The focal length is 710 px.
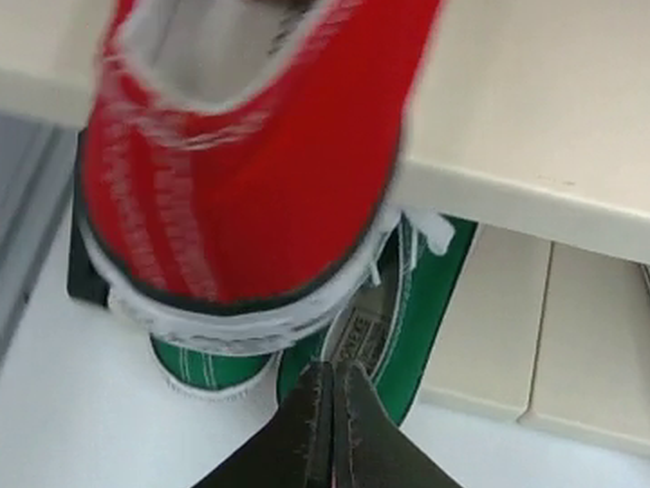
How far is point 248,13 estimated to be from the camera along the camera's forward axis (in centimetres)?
18.3

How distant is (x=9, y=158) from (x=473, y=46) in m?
0.36

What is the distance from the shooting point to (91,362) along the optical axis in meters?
0.39

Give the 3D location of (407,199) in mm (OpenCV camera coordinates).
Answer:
(22, -12, 191)

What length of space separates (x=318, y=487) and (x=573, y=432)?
330 millimetres

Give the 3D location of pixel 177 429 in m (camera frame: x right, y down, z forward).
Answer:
(-0.080, 0.101, 0.377)

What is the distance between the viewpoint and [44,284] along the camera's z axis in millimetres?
410

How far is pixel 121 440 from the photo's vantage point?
1.226ft

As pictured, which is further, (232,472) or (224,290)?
(224,290)

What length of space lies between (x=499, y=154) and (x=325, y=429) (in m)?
0.10

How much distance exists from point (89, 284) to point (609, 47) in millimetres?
289

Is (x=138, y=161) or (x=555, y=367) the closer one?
(x=138, y=161)

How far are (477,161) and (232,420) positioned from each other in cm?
24.8

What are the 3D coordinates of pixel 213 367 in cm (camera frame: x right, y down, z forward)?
(-4.9, 5.4, 30.6)

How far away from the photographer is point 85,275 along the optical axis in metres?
0.38

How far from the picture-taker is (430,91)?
0.621 feet

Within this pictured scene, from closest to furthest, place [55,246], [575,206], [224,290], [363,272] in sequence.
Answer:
[224,290], [363,272], [575,206], [55,246]

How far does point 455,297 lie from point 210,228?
11.76 inches

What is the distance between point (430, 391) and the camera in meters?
0.38

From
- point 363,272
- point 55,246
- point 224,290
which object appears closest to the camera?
point 224,290

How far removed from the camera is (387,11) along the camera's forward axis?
0.416ft

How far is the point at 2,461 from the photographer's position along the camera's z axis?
36.7 centimetres

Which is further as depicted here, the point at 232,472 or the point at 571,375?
the point at 571,375
